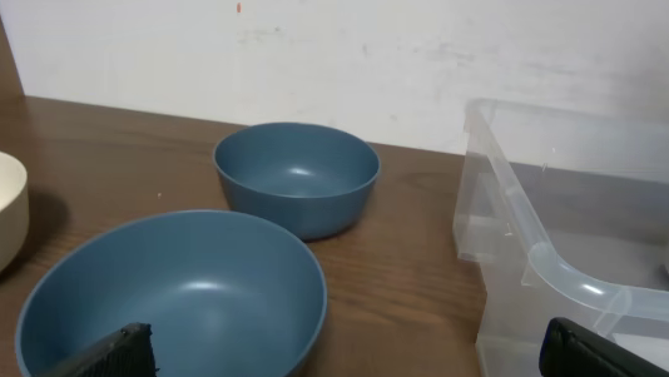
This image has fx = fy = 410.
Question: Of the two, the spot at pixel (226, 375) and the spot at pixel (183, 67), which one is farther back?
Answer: The spot at pixel (183, 67)

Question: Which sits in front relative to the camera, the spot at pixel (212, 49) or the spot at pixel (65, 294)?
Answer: The spot at pixel (65, 294)

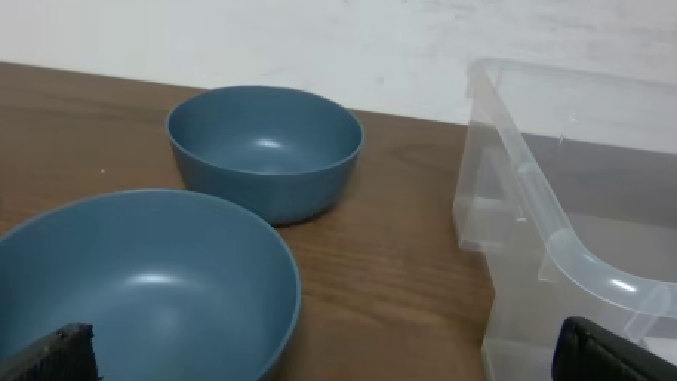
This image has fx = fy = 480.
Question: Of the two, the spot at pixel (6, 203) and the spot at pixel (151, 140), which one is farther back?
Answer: The spot at pixel (151, 140)

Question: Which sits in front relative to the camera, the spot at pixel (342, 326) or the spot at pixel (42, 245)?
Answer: The spot at pixel (42, 245)

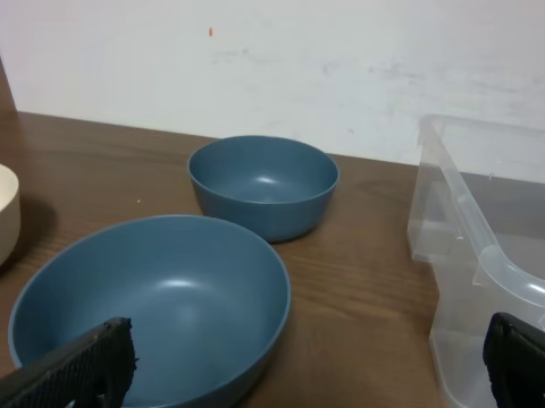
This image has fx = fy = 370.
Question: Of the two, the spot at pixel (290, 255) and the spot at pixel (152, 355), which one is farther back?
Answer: The spot at pixel (290, 255)

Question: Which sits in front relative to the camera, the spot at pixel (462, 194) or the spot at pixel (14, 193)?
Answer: The spot at pixel (462, 194)

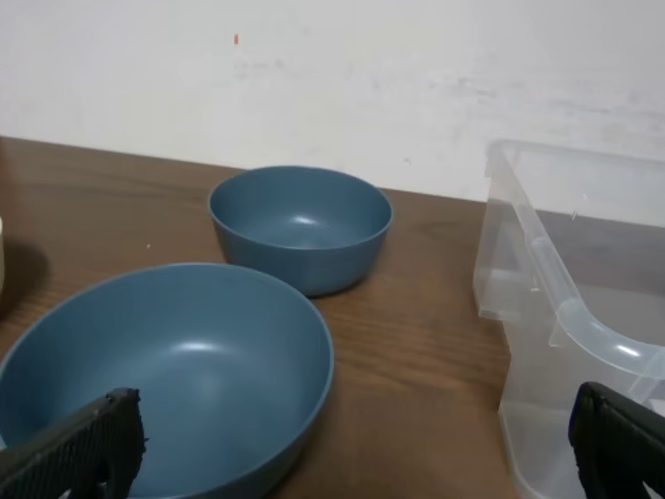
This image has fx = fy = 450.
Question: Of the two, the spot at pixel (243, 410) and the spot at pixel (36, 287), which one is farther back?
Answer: The spot at pixel (36, 287)

